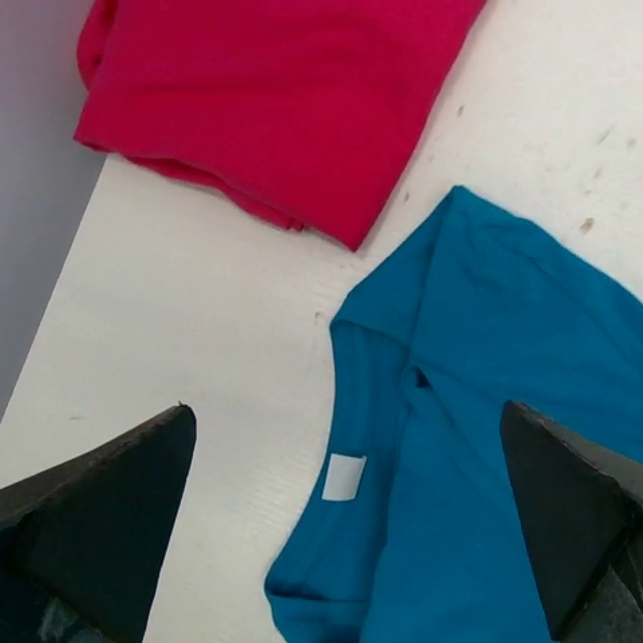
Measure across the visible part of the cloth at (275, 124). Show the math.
Physical span ≈ 21.2 cm
Opposite edges: (79, 124), (423, 124)
Span in the image = 423 − 79 = 344 px
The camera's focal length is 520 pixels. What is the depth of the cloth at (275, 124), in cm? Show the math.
Depth = focal length × physical span / span in the image = 520 × 21.2 / 344 = 32.0 cm
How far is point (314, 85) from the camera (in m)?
0.31
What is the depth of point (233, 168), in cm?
30.0
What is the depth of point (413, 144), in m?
0.31
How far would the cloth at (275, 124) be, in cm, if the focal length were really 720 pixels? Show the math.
Depth = focal length × physical span / span in the image = 720 × 21.2 / 344 = 44.4 cm
